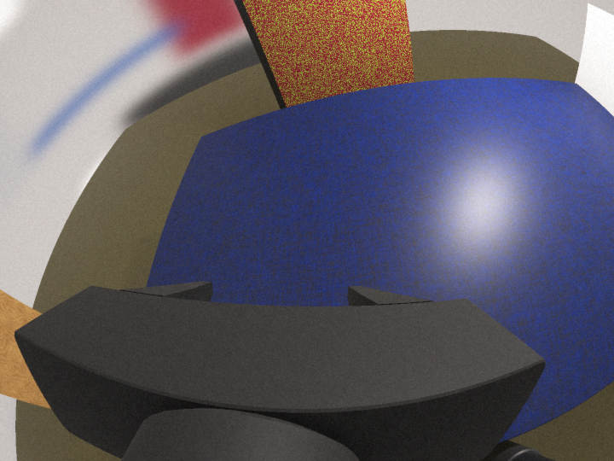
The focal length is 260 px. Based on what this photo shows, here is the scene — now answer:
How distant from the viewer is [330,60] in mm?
1294

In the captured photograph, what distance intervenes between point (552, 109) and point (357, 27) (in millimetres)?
1091

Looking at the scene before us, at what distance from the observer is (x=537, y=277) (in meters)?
0.33

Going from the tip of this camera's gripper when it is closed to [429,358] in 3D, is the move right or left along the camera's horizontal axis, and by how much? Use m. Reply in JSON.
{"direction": "right", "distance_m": 0.039}

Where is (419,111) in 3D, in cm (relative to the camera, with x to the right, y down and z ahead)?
(34.4, -36.5, 67.6)

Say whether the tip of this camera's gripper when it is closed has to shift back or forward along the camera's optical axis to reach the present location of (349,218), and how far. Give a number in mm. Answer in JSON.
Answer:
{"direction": "forward", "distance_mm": 402}

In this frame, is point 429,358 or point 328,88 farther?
point 328,88

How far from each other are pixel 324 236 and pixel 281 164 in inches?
11.07

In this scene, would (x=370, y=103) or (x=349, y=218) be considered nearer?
(x=349, y=218)

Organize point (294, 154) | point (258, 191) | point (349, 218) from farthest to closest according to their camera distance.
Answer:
point (294, 154) > point (258, 191) > point (349, 218)

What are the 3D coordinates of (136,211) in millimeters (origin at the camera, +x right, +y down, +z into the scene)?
(-1699, -192, 2164)

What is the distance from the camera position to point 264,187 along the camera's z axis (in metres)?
0.66

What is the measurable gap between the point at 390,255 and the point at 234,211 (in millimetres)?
404

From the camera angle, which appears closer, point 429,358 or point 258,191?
point 429,358

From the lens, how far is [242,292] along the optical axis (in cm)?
50.2

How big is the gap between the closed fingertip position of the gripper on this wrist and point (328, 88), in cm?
163.1

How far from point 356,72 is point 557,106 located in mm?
1151

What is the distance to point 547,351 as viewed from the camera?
0.26 metres

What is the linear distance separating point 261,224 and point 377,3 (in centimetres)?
137.9

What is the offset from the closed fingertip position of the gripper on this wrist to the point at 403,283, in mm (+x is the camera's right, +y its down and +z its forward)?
(184, 61, 294)

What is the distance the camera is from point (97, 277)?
71.57 inches

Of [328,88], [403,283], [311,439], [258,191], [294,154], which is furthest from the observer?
[328,88]

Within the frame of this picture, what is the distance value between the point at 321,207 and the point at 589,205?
27.28 inches

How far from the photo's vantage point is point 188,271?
0.57m

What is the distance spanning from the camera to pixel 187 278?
0.56 meters

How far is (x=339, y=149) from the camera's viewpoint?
663mm

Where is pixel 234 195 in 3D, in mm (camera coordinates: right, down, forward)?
(-197, -94, 677)
